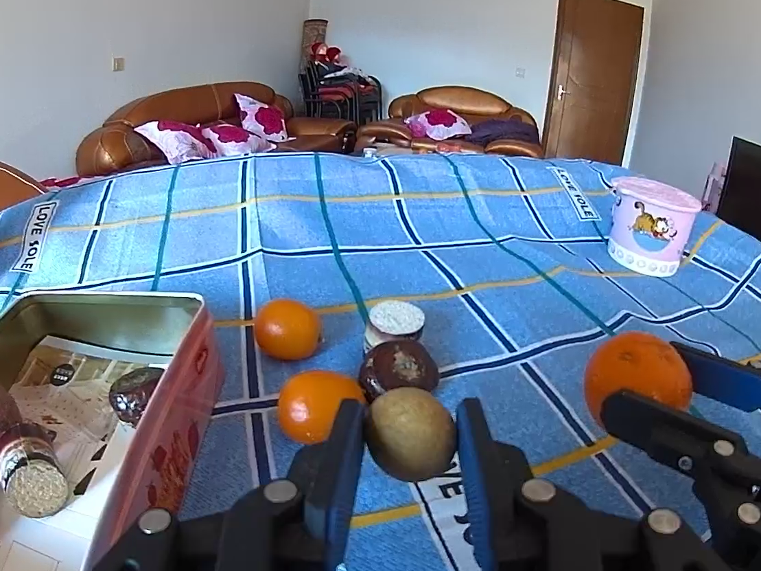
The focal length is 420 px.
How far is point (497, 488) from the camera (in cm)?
8.0
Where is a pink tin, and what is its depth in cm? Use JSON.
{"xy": [652, 214], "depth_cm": 35.6}
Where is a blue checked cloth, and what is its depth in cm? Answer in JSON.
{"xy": [518, 286], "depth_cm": 32.5}
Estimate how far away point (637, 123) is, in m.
3.57
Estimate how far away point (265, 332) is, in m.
0.22
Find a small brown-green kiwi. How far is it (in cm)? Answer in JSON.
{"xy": [412, 431], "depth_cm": 10.8}
